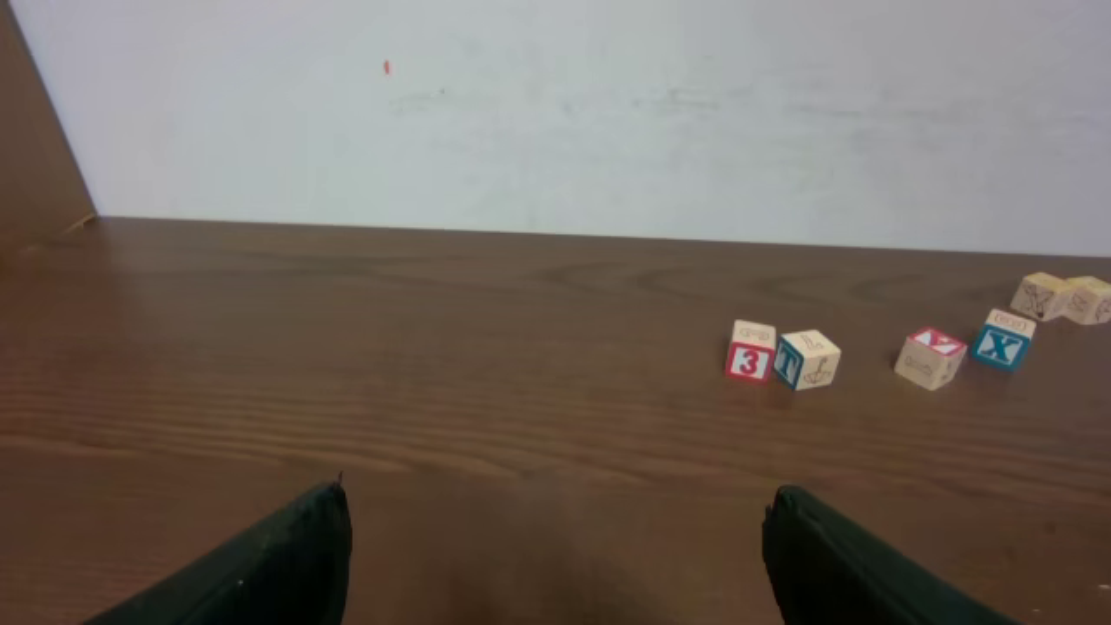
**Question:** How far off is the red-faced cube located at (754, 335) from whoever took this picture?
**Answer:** Approx. 0.399 metres

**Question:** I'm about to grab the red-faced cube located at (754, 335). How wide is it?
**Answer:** Approx. 0.030 metres

